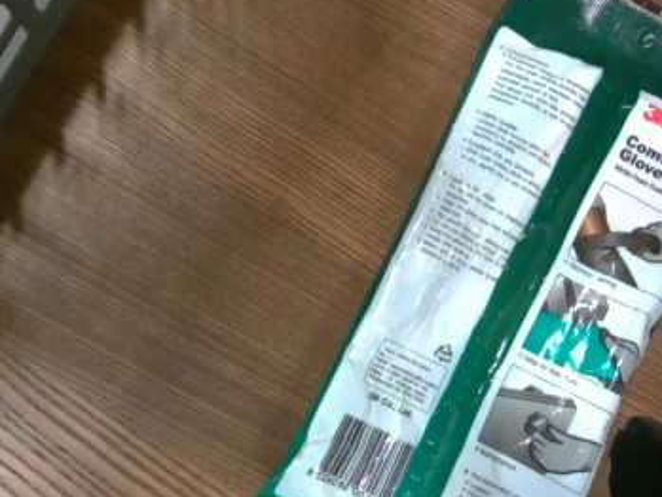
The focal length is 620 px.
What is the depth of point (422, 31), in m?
0.298
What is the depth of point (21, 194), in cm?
28.6
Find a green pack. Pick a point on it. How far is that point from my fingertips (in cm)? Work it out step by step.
Where the fingertips would meet: pixel (285, 456), depth ≈ 9.5 cm
Green pack: pixel (429, 484), depth ≈ 27.1 cm
Ahead = object depth − fingertip depth = 27.1 − 9.5 = 17.6 cm
Right of the fingertips ≈ 6.2 cm
Down from the fingertips ≈ 7.5 cm
Distance = √(ahead² + right² + down²) = √(17.6² + 6.2² + 7.5²) = 20.1 cm
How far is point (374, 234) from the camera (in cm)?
29.1
